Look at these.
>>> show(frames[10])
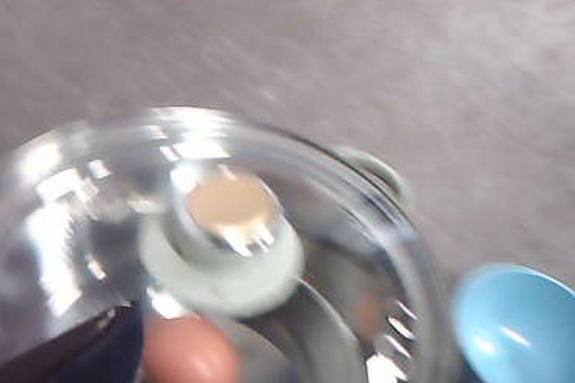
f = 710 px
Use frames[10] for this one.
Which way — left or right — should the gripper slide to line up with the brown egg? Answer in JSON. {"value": "left"}
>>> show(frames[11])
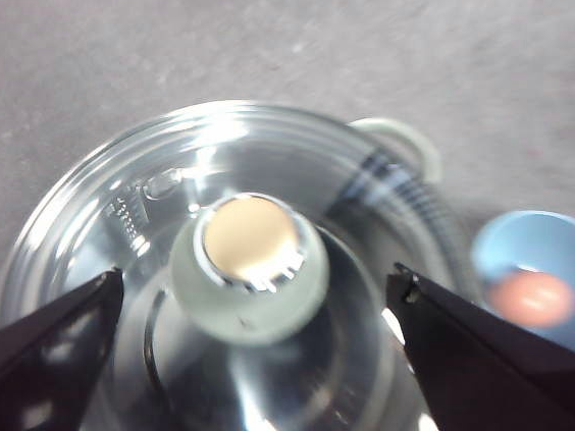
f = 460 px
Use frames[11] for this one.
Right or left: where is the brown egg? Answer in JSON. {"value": "right"}
